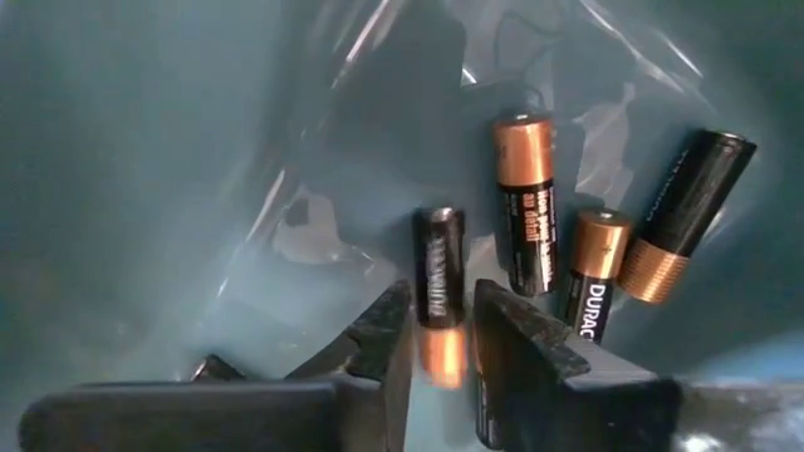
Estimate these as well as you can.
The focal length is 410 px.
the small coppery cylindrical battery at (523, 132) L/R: right
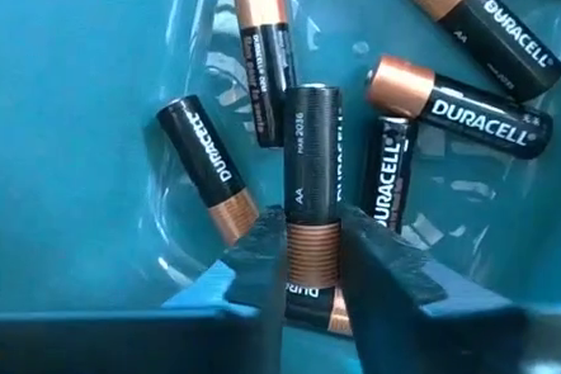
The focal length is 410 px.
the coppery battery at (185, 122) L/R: left
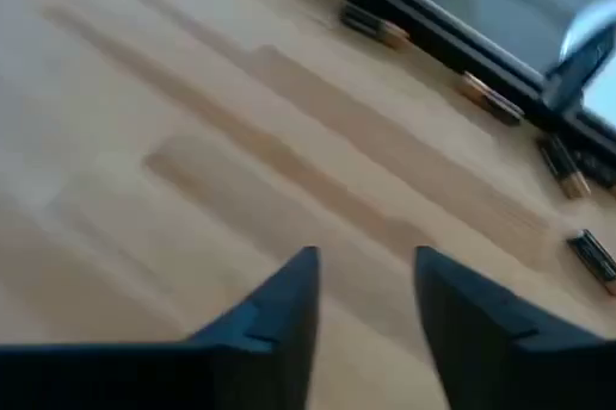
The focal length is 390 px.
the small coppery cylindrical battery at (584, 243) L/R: right
